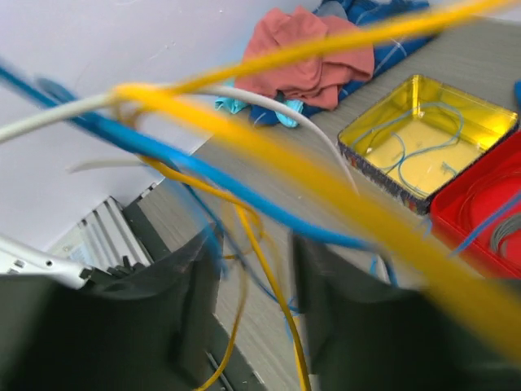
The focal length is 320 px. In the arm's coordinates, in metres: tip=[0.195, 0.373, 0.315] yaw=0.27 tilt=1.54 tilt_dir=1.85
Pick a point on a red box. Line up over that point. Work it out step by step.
Red box: pixel (498, 166)
Where the gripper would land: (351, 357)
Gap right in the image ≈ 0.229 m
Gap up in the image ≈ 0.208 m
Image right, in the arm's axes = (cos(yaw), sin(yaw)) = (cos(0.27), sin(0.27)) = (0.964, 0.267)
Image up, in the arm's axes = (-sin(yaw), cos(yaw)) = (-0.267, 0.964)
Move = gap right × image right + gap up × image up = 0.229 × (0.964, 0.267) + 0.208 × (-0.267, 0.964) = (0.165, 0.262) m
Target = tip + move = (0.195, 0.373) + (0.165, 0.262) = (0.360, 0.635) m
Length of the move = √(0.165² + 0.262²) = 0.310 m
Lined up to begin with (within 0.02 m)? 0.310 ≥ 0.02, so no
